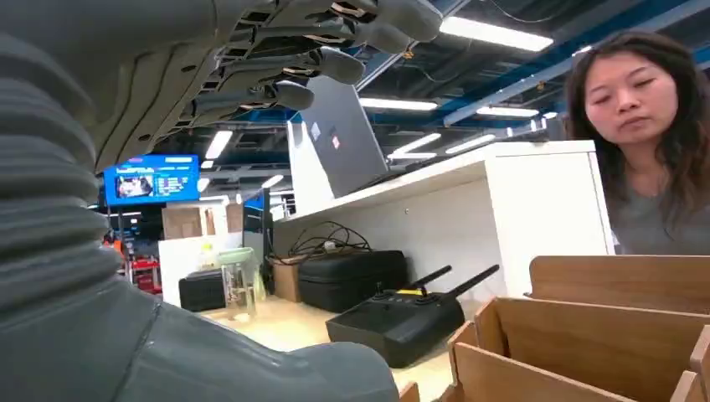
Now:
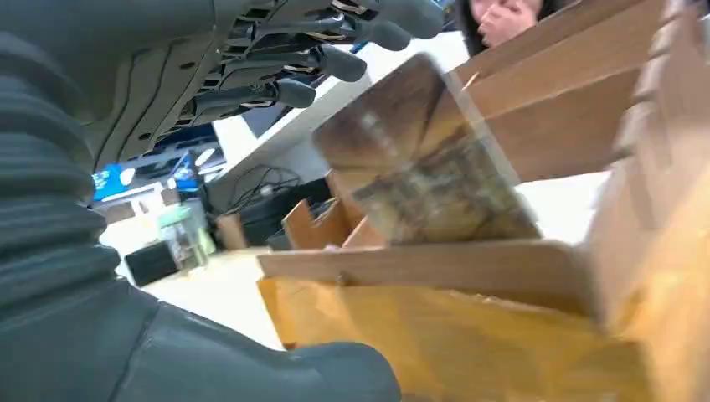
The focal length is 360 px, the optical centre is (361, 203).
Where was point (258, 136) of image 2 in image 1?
[337, 196]
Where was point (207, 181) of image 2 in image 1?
[274, 221]
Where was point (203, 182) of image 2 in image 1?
[269, 221]
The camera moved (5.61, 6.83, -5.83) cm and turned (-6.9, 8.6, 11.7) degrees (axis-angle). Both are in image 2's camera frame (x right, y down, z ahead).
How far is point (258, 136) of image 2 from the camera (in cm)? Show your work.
Match in image 1: (337, 196)
Lens distortion: small
Without the rotation = (337, 196) rotated by (6.9, -8.6, -11.7) degrees = (276, 163)
Disparity in y = 163 − 136 = 27 px
Pixels from centre = 163 − 203 = -40 px
Depth = (focal length × move down − pixels from centre × move ahead) ÷ disparity = (360 × 6.83 − (-40) × (-5.83)) ÷ 27 = (2458.8 − 233.2) ÷ 27 = 2225.6 ÷ 27 = 82.4 cm
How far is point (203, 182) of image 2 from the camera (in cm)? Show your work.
Match in image 1: (269, 221)
Lens distortion: small
Without the rotation = (269, 221) rotated by (6.9, -8.6, -11.7) degrees = (211, 203)
Disparity in y = 203 − 182 = 21 px
Pixels from centre = 203 − 203 = 0 px
Depth = (focal length × move down − pixels from centre × move ahead) ÷ disparity = (360 × 6.83 − 0 × (-5.83)) ÷ 21 = (2458.8 − 0) ÷ 21 = 2458.8 ÷ 21 = 117.1 cm
